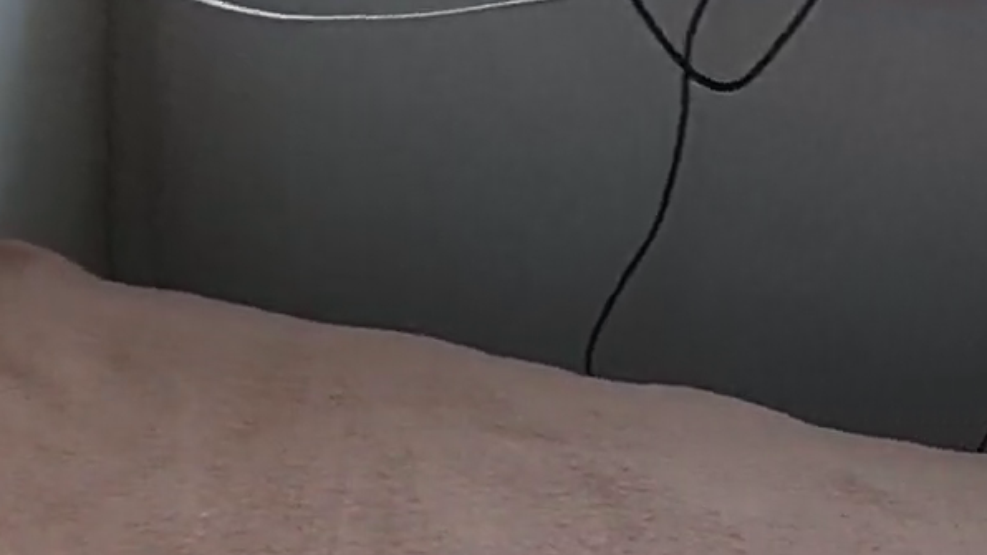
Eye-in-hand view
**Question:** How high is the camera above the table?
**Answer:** 23 centimeters

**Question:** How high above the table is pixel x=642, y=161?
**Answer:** 3 centimeters

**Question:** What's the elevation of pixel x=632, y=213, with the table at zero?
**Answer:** 0 centimeters

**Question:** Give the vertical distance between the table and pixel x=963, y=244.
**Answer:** 3 centimeters

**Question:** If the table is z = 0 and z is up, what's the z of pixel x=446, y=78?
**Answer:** 5 centimeters

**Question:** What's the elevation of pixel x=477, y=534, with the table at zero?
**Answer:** 0 centimeters

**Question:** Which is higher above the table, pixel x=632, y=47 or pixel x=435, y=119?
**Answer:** pixel x=632, y=47

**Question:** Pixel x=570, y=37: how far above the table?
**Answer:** 8 centimeters

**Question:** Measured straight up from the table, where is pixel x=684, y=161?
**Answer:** 3 centimeters

